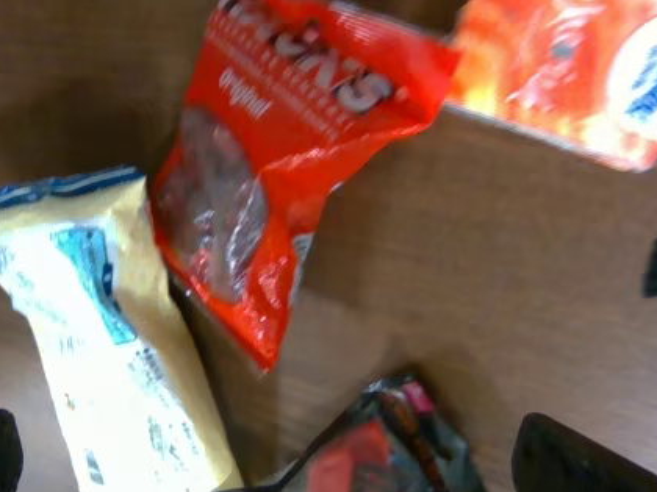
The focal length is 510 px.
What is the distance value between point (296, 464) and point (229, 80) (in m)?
0.19

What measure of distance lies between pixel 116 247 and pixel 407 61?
0.14 meters

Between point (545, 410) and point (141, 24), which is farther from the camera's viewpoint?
point (141, 24)

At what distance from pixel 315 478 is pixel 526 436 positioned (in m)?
0.17

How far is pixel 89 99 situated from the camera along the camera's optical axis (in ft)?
0.91

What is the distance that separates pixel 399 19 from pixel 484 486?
8.15 inches

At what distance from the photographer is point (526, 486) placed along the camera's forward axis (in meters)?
0.10

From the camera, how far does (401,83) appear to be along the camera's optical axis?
18.3cm

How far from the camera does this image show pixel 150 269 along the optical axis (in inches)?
9.50

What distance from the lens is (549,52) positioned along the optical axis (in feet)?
0.58

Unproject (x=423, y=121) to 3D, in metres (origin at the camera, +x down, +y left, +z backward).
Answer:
(-0.043, -0.032, -0.182)

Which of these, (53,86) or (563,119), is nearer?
(563,119)

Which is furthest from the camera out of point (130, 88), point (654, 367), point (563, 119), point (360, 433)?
point (130, 88)

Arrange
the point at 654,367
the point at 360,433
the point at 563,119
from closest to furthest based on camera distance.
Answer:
the point at 563,119
the point at 654,367
the point at 360,433

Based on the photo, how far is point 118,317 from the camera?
227 millimetres

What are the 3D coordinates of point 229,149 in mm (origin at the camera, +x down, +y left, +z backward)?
(-39, 40, -200)

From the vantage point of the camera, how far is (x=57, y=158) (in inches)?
11.56

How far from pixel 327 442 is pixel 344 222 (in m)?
0.11

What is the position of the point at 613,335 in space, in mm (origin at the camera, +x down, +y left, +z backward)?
(35, -110, -212)

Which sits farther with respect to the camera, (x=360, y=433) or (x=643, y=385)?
(x=360, y=433)

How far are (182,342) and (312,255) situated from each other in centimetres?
8.5

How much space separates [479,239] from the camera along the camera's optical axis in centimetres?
22.2

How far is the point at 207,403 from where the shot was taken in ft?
0.86
